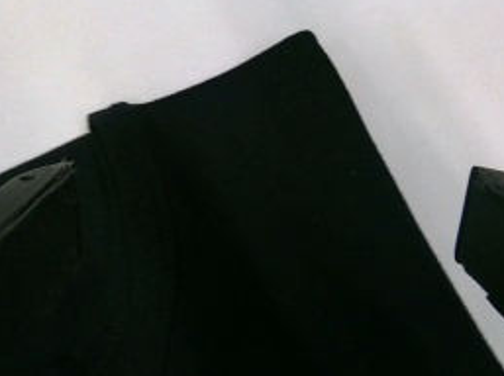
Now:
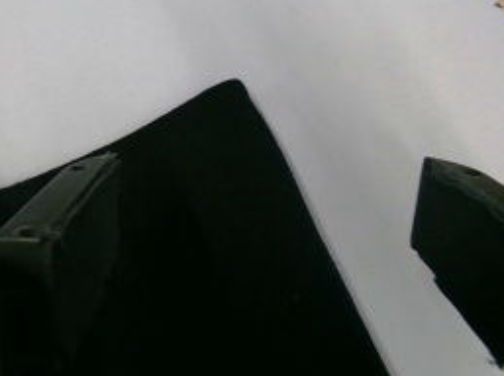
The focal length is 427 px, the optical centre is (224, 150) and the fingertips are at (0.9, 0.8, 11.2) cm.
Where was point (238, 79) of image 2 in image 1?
[309, 30]
